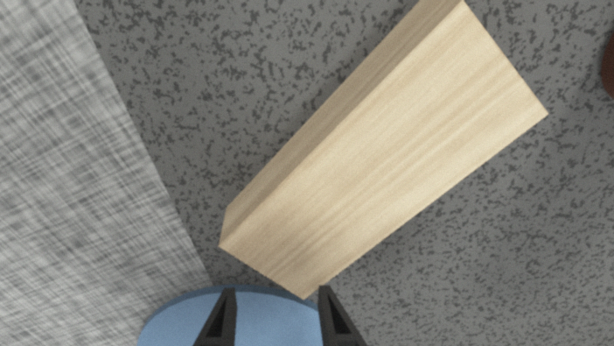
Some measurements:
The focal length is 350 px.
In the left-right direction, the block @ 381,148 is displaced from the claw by 2.4 cm right.
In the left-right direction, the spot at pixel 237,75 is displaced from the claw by 1.1 cm left.
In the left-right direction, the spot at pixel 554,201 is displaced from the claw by 9.2 cm right.
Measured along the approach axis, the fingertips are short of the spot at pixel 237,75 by 2.6 cm.
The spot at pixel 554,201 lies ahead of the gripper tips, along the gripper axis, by 2.3 cm.
